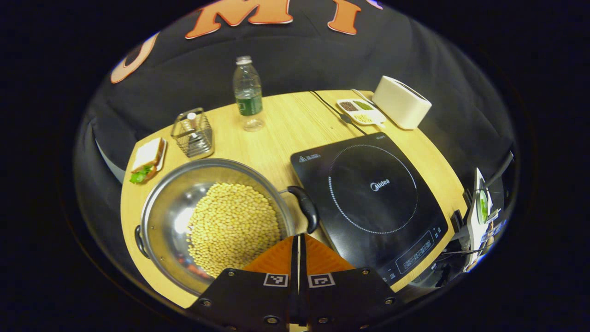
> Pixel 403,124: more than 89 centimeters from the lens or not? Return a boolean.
false
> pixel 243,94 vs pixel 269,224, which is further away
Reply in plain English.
That would be pixel 243,94.
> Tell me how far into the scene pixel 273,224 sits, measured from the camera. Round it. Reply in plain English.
Close to 21 centimeters.
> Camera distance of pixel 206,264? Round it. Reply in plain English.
Maybe 16 centimeters.
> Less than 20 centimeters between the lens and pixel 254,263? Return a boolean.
true
